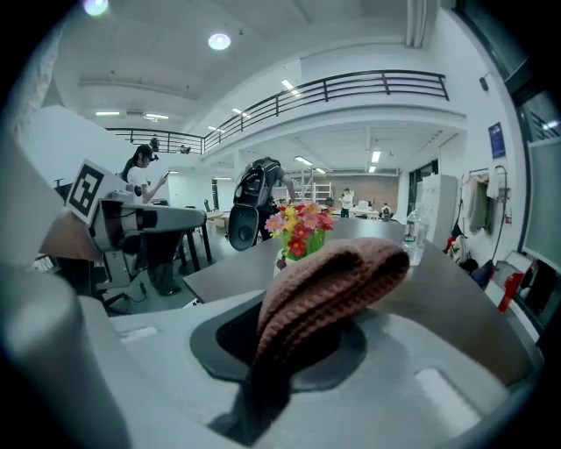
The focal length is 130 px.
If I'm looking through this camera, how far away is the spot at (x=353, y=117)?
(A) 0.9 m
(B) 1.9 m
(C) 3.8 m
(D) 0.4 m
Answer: (B) 1.9 m
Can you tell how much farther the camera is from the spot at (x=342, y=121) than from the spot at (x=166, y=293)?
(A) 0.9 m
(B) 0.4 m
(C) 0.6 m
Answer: (A) 0.9 m
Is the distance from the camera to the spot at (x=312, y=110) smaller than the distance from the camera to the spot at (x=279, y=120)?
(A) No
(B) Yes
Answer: (B) Yes
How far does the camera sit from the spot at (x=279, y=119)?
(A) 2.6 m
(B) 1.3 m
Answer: (A) 2.6 m
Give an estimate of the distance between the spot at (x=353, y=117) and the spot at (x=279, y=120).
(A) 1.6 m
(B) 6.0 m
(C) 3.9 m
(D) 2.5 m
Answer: (A) 1.6 m
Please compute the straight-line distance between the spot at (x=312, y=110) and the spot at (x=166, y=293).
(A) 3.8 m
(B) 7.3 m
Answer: (A) 3.8 m
